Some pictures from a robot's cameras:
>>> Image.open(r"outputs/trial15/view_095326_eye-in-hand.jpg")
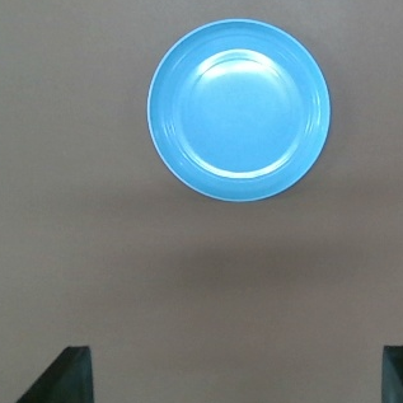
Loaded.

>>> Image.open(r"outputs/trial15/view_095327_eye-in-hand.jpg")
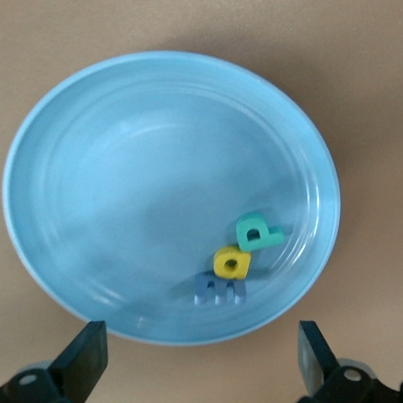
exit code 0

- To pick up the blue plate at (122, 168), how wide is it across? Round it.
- 19 centimeters
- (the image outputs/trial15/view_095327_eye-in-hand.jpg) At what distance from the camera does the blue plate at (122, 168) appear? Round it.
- 20 centimeters
